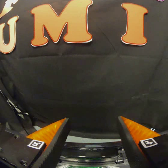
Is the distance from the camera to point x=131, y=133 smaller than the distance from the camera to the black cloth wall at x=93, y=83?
yes
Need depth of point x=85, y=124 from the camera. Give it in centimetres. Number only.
89.3
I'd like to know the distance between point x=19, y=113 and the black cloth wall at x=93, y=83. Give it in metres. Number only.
1.069
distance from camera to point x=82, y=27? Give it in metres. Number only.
0.457
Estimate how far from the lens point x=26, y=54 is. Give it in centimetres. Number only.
56.8
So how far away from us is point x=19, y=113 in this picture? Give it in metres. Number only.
1.007
